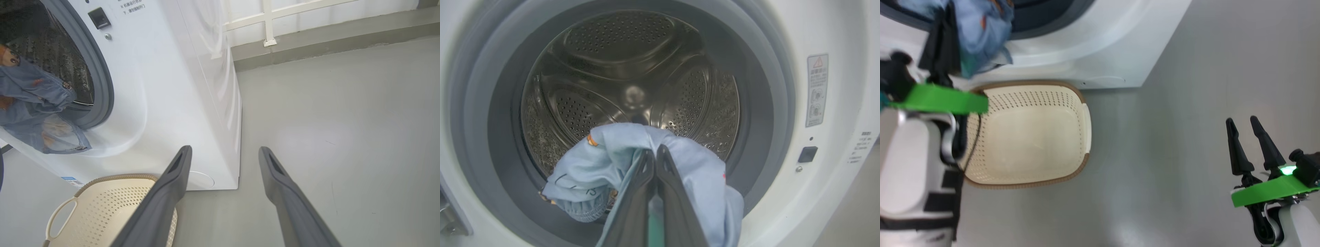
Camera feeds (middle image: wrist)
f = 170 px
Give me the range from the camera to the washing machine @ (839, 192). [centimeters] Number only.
20.6
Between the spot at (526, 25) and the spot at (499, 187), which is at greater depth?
spot at (499, 187)
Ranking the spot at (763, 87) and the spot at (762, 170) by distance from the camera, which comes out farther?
spot at (762, 170)
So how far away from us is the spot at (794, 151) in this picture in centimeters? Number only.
18.4
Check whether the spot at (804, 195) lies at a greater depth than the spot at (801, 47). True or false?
True.
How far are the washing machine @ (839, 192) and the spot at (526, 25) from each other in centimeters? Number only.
37.2
